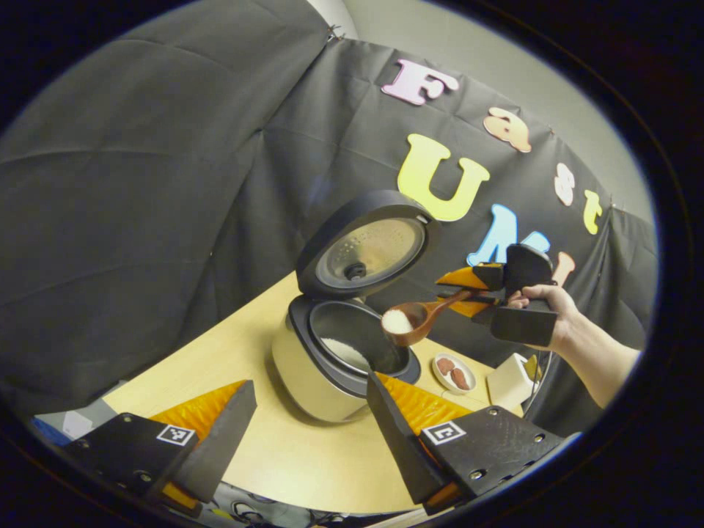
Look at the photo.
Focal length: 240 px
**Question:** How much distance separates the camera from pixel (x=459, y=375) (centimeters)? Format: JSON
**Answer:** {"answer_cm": 68.7}

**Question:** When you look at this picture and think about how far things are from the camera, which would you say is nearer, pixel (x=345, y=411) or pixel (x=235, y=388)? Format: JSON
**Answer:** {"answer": "pixel (x=235, y=388)"}

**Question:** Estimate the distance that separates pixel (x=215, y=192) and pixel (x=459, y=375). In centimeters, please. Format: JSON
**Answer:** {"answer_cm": 112.0}

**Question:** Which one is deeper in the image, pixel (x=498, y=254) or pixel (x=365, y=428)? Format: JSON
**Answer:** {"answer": "pixel (x=498, y=254)"}

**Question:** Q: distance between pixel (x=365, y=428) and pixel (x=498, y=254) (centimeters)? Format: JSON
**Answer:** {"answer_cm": 88.8}

